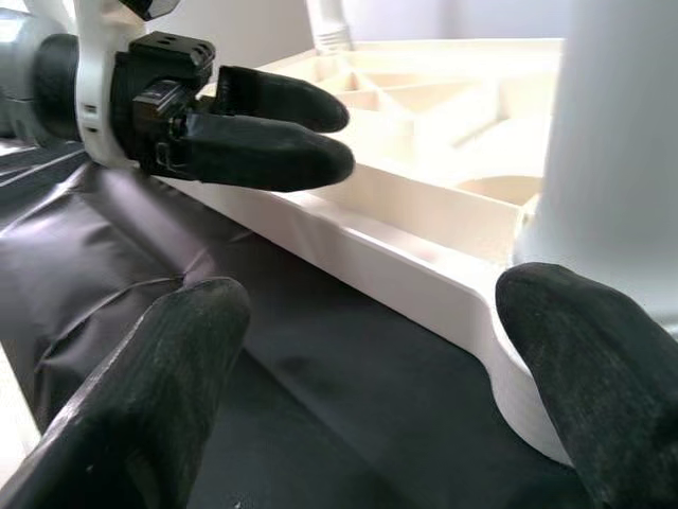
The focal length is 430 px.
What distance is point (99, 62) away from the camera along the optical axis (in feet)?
0.554

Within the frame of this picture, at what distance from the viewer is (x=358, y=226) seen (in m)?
0.199

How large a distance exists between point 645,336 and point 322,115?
0.612ft

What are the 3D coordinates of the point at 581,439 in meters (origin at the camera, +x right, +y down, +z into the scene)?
(0.039, 0.031, 0.069)

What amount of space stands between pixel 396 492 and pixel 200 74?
179 millimetres

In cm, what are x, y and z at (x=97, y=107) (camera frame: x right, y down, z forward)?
(-9.8, -5.6, 17.1)

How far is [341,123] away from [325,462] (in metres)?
0.160

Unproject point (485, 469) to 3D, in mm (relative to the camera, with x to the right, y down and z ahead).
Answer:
(46, 70, 136)

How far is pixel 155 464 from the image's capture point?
60 mm

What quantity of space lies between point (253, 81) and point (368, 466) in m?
0.185

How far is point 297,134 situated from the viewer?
16.4 cm

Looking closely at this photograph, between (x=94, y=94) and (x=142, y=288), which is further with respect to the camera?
(x=142, y=288)

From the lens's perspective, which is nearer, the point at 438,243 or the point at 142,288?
the point at 438,243

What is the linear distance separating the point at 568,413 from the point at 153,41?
195 millimetres

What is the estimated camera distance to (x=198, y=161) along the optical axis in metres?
0.167

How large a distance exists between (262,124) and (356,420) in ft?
0.386

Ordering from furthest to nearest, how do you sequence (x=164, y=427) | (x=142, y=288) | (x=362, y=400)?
(x=142, y=288)
(x=362, y=400)
(x=164, y=427)

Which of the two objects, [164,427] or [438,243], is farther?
[438,243]

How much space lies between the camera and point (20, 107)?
179mm

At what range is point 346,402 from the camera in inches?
6.57

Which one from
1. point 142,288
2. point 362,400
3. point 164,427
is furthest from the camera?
point 142,288

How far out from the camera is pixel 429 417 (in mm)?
154

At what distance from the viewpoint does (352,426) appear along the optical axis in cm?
15.9
